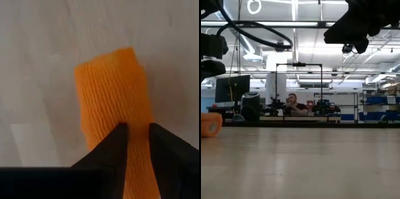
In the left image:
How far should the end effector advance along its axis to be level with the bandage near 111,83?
0.006 metres
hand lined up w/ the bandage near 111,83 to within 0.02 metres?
nope
